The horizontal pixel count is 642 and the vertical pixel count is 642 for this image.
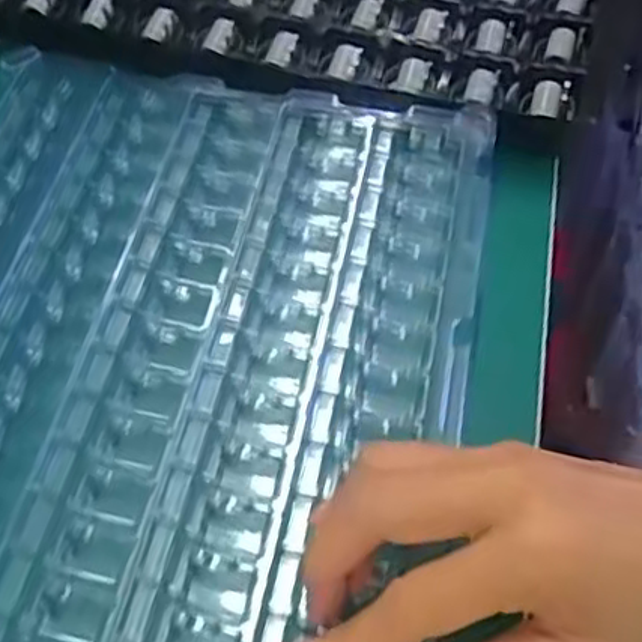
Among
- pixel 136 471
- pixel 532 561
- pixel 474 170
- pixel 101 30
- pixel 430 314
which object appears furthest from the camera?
pixel 101 30

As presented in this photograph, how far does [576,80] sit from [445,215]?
0.103 m

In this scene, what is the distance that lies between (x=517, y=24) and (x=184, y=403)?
25.0cm

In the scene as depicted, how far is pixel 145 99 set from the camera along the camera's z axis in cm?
41.7

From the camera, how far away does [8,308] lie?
0.356 m

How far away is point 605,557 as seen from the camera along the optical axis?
25.5 centimetres

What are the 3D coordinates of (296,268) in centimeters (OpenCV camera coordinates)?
(-1.0, -2.2, 36.9)

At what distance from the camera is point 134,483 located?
31.7cm

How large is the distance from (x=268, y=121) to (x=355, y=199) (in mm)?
64

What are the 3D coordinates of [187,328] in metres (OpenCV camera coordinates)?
(-0.052, 0.003, 0.352)

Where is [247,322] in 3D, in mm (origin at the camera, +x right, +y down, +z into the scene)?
(-29, 0, 356)

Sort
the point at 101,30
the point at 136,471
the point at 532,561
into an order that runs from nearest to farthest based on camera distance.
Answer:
the point at 532,561
the point at 136,471
the point at 101,30

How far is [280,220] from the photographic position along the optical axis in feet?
1.275

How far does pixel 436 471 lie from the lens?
0.883ft

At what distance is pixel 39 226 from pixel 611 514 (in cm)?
25.0

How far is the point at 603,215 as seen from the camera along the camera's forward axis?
1.914 feet

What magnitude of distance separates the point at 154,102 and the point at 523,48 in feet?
0.596

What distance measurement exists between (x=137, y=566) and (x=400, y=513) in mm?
94

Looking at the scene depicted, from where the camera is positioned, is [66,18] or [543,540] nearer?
[543,540]

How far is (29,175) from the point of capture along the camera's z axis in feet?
1.289

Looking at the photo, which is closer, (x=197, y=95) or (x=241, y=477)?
(x=241, y=477)

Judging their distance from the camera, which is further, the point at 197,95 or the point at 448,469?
the point at 197,95

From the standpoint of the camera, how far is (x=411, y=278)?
0.369 metres
